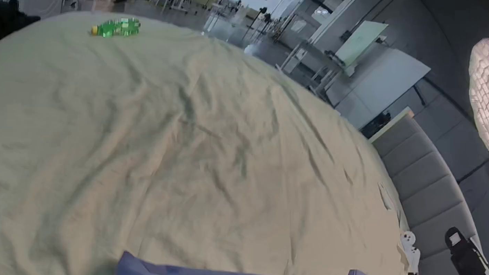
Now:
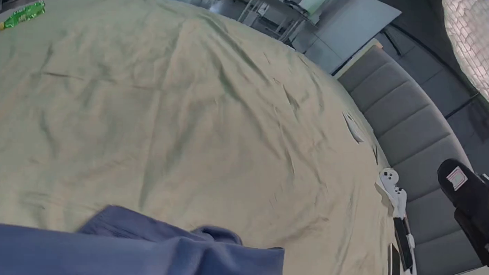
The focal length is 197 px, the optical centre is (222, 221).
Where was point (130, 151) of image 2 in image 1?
[280, 223]
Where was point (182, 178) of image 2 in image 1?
[306, 245]
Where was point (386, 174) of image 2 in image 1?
[406, 236]
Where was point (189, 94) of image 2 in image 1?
[299, 177]
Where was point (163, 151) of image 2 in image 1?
[296, 225]
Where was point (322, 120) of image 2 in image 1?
[365, 193]
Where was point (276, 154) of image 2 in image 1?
[344, 228]
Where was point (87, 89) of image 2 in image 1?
[238, 158]
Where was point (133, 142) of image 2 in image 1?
[280, 216]
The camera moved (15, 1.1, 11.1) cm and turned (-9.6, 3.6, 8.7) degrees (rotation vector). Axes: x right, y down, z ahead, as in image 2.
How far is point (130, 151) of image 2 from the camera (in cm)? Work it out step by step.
In image 1: (280, 223)
Lens distortion: too large to triangulate
Depth ≈ 16.8 cm
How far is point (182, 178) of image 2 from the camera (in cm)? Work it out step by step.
In image 1: (306, 245)
Lens distortion: too large to triangulate
Depth ≈ 18.4 cm
